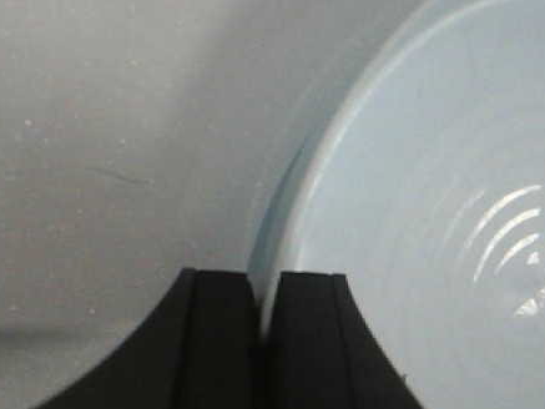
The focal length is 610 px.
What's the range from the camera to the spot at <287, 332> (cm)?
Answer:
Maybe 9.5 centimeters.
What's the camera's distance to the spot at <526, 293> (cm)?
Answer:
Approximately 16.5 centimeters.
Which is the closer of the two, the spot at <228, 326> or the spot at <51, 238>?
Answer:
The spot at <228, 326> is the nearer one.
